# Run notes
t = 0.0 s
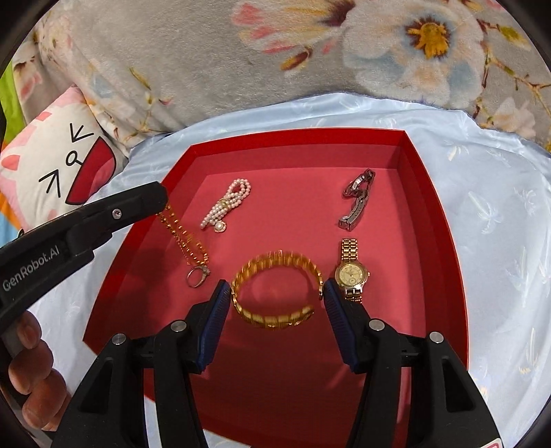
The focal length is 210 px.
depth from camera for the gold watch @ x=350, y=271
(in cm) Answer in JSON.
{"answer_cm": 13.4}
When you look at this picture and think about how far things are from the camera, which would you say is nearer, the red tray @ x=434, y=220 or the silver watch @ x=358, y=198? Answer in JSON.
{"answer": "red tray"}
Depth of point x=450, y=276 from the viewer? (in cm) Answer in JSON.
{"answer_cm": 8.8}
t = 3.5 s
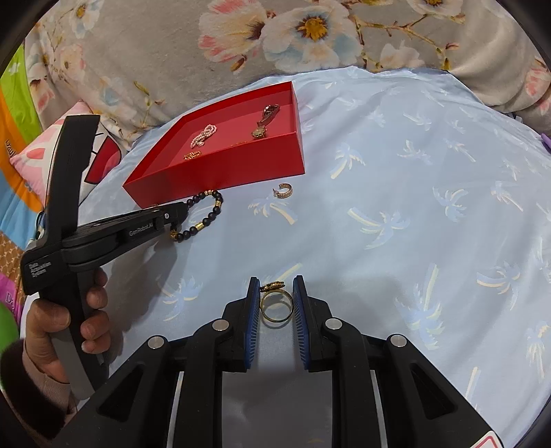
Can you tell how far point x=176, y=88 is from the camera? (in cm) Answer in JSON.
{"answer_cm": 43.5}
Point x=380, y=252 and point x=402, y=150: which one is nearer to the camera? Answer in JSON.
{"answer": "point x=380, y=252"}
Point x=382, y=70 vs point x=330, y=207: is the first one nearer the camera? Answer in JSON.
{"answer": false}
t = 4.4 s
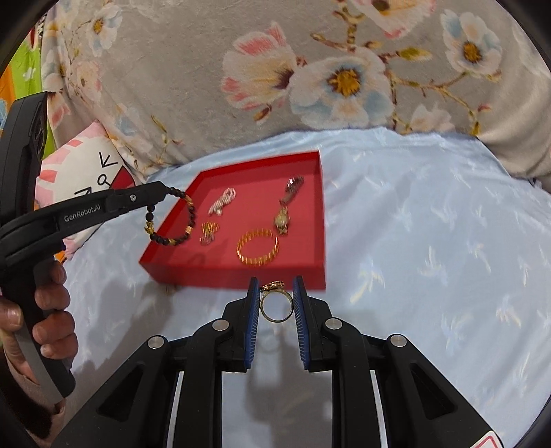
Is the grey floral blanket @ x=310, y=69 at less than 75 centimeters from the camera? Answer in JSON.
{"answer": true}
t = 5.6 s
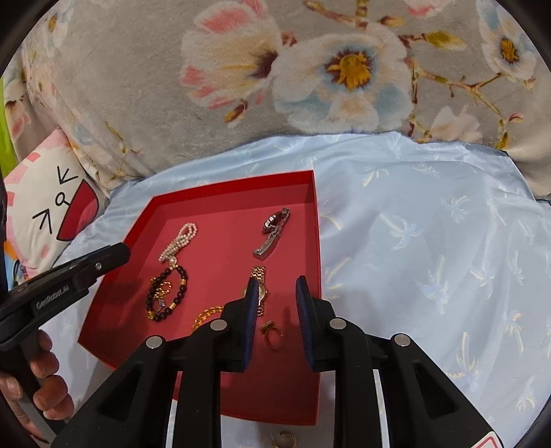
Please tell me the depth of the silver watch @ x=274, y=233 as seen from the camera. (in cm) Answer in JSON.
{"answer_cm": 23.4}
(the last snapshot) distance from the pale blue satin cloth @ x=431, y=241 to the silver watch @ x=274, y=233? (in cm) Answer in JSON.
{"answer_cm": 17.0}
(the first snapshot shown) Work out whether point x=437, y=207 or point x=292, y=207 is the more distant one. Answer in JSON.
{"answer": "point x=292, y=207"}
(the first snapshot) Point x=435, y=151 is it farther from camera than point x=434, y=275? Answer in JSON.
{"answer": true}
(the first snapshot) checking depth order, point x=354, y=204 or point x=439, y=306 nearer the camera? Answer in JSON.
{"answer": "point x=439, y=306"}
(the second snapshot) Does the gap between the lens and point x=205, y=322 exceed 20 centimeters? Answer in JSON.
{"answer": false}
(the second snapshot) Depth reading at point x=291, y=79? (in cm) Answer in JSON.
{"answer_cm": 40.8}
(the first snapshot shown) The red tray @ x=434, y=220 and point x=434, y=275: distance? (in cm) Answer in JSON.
{"answer_cm": 3.6}
